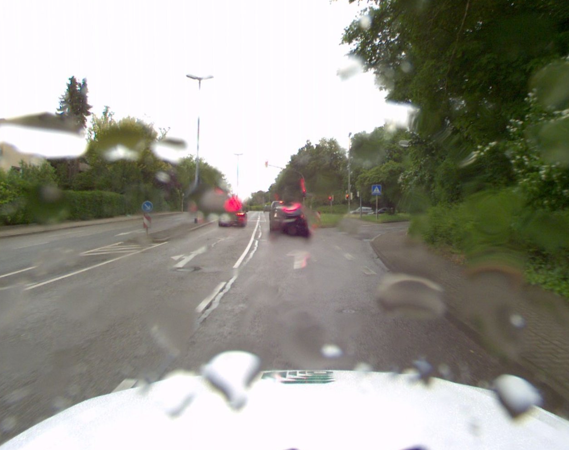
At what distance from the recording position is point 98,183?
44.0 metres

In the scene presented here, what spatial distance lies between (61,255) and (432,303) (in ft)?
36.4

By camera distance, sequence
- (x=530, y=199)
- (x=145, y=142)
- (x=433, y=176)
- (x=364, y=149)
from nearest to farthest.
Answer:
1. (x=530, y=199)
2. (x=433, y=176)
3. (x=145, y=142)
4. (x=364, y=149)

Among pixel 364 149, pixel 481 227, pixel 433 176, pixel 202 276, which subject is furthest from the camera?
pixel 364 149

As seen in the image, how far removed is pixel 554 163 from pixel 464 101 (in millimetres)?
5594

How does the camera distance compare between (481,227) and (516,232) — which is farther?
(481,227)

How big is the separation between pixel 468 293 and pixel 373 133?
67665 millimetres

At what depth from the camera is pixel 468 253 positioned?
38.3 ft

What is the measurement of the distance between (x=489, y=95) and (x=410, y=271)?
250 inches

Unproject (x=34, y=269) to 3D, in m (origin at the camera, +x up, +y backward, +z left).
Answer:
(-1.02, -10.61, 5.94)

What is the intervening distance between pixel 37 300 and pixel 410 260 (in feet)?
28.6

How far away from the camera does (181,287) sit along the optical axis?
8.45 meters

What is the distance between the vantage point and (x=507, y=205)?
10763 mm

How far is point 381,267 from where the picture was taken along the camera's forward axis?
37.5 ft

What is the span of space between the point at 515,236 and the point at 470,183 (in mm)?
6734

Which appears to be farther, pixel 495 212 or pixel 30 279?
pixel 495 212

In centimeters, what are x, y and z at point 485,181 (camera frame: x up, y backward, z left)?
(136, -1348, -625)

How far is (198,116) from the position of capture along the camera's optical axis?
30821 millimetres

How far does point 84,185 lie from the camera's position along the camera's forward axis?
45.3 metres

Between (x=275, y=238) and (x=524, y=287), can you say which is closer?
(x=524, y=287)

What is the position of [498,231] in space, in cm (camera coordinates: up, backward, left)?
(-12, -892, -437)

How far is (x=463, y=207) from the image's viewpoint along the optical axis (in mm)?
12084

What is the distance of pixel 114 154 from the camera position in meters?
45.8
